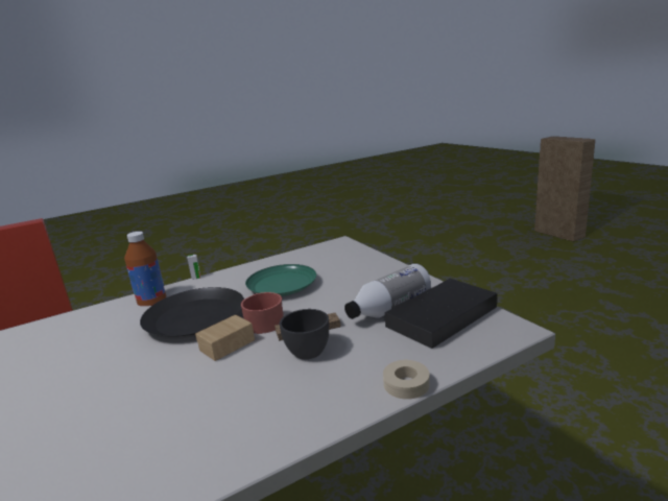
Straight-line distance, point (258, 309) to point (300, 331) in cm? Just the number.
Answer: 14
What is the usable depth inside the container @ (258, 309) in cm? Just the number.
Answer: 4
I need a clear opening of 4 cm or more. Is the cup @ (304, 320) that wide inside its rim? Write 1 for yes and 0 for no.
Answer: 1
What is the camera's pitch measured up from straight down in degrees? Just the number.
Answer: 69
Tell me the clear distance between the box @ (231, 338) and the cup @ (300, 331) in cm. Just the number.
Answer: 7
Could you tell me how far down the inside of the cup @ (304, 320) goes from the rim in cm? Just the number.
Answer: 6
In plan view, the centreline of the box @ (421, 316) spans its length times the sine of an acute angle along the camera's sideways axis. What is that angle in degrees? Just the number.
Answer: 52
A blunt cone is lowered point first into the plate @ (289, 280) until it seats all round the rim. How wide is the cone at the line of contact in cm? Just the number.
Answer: 15
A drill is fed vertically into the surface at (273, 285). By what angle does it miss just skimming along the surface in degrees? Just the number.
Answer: 90
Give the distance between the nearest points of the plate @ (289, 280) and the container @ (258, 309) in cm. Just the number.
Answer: 5
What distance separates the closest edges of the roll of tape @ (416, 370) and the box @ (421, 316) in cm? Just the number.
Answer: 7
